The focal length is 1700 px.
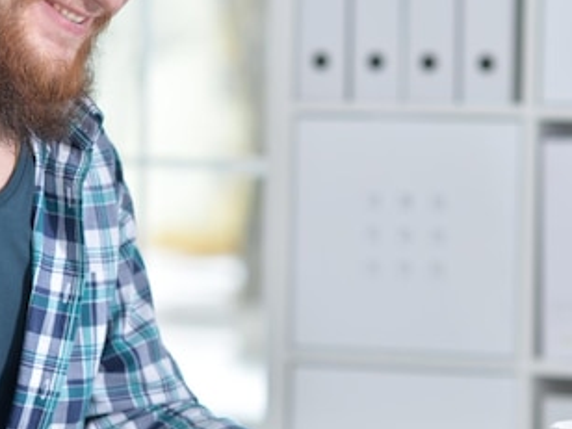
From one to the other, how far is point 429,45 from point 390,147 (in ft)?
0.59

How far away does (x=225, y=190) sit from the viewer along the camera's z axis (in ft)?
13.2

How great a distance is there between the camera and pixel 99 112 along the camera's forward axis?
1.69m

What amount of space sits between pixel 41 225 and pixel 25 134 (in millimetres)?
90

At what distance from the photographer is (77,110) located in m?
1.68

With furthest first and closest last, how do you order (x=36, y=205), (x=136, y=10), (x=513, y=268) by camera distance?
(x=136, y=10) > (x=513, y=268) > (x=36, y=205)

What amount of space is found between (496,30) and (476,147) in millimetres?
195

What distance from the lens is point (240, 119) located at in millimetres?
3993

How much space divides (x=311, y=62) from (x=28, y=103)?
1308 millimetres

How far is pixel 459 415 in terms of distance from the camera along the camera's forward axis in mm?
2804

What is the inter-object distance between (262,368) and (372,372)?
103cm

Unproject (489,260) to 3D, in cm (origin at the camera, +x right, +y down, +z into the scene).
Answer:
(33, 8, 278)

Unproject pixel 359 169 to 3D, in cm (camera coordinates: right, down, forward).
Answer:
(12, -7, 283)

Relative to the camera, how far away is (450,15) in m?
2.80

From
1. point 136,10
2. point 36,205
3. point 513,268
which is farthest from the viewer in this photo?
point 136,10

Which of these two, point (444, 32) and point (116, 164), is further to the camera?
point (444, 32)

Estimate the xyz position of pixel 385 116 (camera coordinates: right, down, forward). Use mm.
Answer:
(166, -164, 2834)

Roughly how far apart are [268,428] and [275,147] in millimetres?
475

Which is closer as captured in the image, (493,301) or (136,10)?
(493,301)

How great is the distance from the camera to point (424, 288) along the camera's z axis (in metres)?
2.81

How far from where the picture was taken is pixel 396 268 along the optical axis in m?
2.82

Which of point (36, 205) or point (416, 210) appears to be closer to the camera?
point (36, 205)

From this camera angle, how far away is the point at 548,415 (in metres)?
2.80
